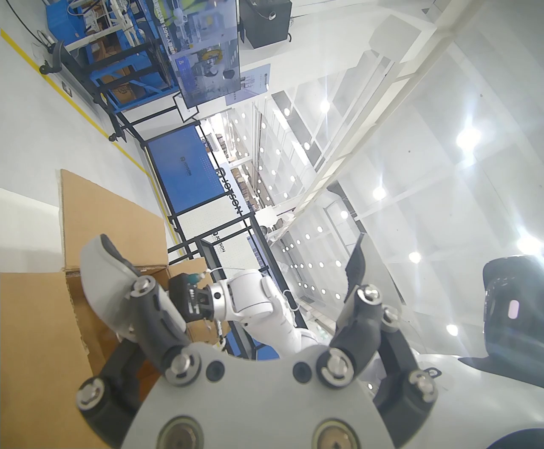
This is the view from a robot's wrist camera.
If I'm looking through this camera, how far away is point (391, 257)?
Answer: In camera coordinates, point (391, 257) has a depth of 16.9 ft.
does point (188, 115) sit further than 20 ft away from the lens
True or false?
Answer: false
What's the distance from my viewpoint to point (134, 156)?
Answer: The scene depth at point (134, 156) is 9.4 ft.
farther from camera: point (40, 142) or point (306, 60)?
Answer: Of point (40, 142) and point (306, 60), the one with the larger depth is point (306, 60).
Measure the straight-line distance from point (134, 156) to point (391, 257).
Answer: distance from point (134, 156) to point (391, 257) is roughly 19.6 ft
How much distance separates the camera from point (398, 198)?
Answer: Relative to the camera, point (398, 198) sits at a depth of 14.8 ft.
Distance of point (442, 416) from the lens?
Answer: The distance between the lens and point (442, 416) is 0.9 ft.
